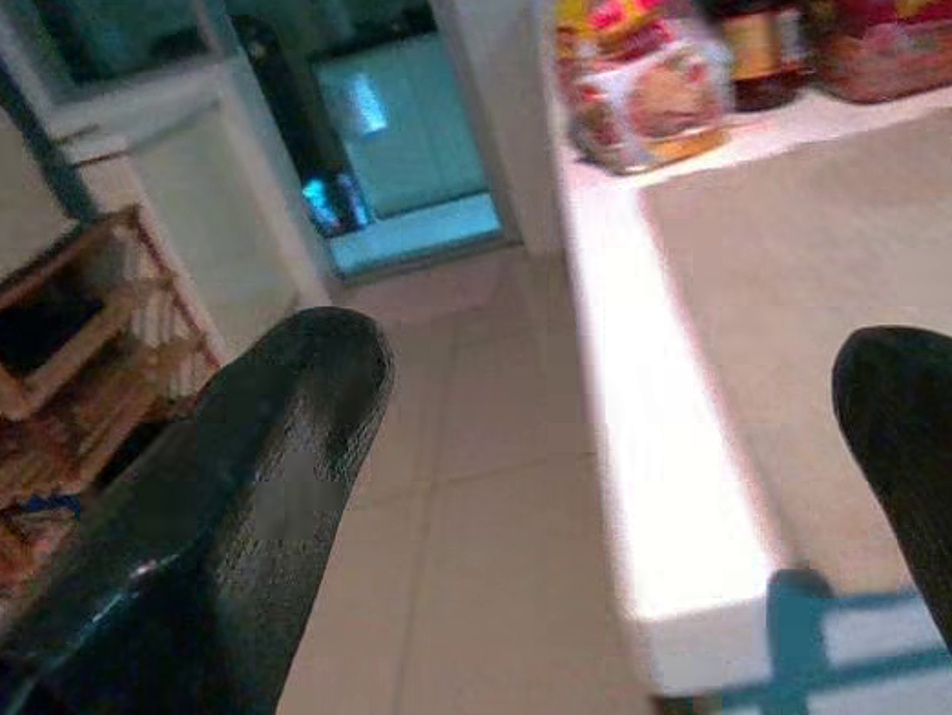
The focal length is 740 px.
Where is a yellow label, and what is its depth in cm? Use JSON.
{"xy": [752, 35], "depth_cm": 53.5}
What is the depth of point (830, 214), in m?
0.377
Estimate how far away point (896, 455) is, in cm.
8.8
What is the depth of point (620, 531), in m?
0.232
